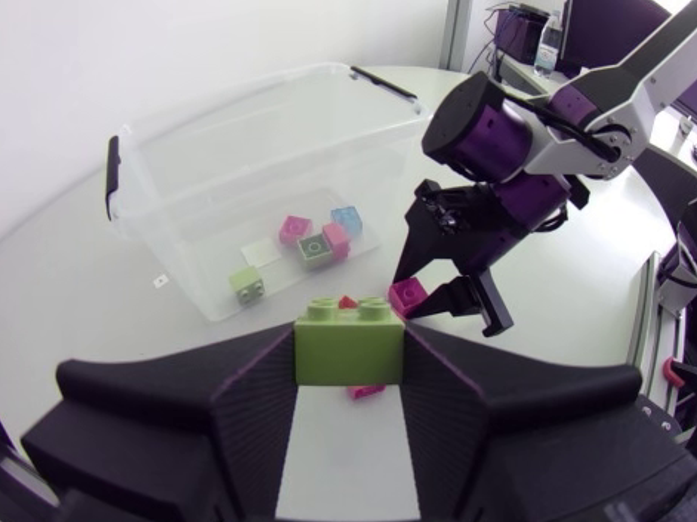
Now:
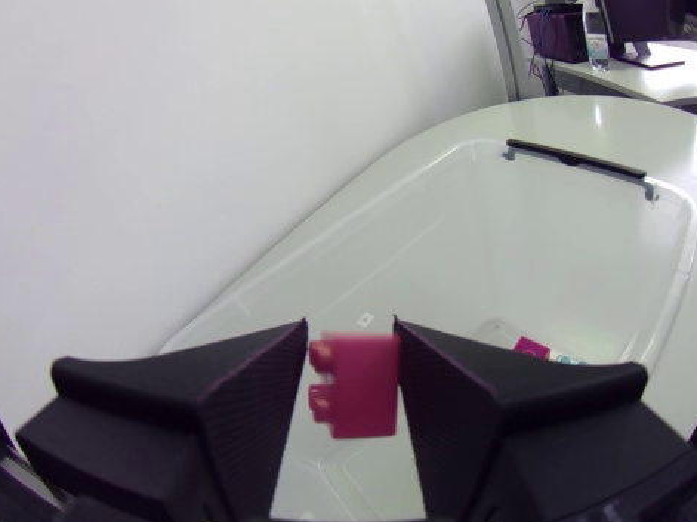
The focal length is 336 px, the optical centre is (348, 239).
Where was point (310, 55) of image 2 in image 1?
out of view
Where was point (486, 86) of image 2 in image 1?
[430, 52]
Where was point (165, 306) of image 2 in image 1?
[107, 141]
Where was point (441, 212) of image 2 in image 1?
[299, 98]
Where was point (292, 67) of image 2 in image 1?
out of view
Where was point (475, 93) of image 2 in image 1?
[418, 55]
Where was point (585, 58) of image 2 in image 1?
[531, 62]
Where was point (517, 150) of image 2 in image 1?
[354, 73]
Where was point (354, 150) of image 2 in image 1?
[288, 63]
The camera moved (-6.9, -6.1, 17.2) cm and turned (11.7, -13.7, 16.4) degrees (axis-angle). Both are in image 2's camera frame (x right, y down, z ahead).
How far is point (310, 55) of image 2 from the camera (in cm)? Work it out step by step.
Match in image 1: out of view, so can't triangulate
Depth by eye ≈ 57.3 cm
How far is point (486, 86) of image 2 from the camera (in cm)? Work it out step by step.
Match in image 1: (430, 52)
Lens distortion: too large to triangulate
Depth by eye ≈ 110.3 cm
